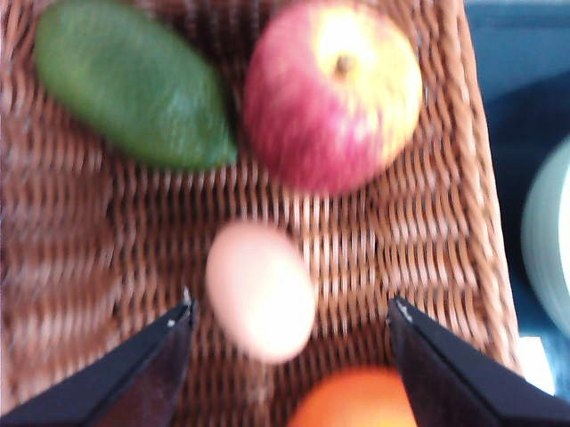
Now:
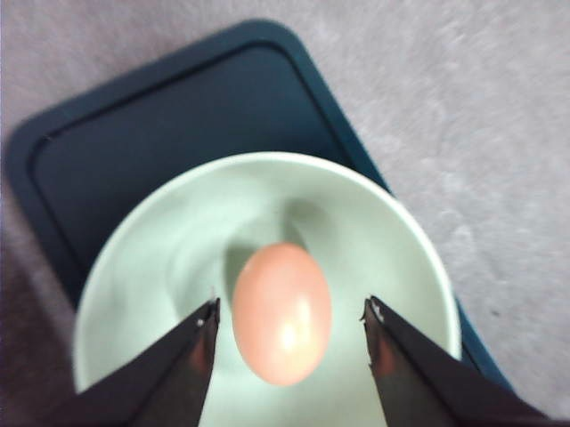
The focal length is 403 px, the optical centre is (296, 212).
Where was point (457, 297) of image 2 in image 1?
out of view
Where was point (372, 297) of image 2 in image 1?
on the gripper
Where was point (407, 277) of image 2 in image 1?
out of view
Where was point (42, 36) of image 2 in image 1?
out of view
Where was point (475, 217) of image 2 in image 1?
out of view
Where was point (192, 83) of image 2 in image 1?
out of view
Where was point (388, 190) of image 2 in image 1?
out of view
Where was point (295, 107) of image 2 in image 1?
out of view
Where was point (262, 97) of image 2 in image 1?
out of view
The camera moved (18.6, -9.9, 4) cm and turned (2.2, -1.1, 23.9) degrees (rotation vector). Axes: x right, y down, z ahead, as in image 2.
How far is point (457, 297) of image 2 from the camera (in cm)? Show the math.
Match in image 1: out of view, so can't triangulate
Depth ~ 21.8 cm
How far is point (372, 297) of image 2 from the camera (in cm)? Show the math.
Match in image 1: it moves with the camera, so can't triangulate
Depth ~ 12.9 cm
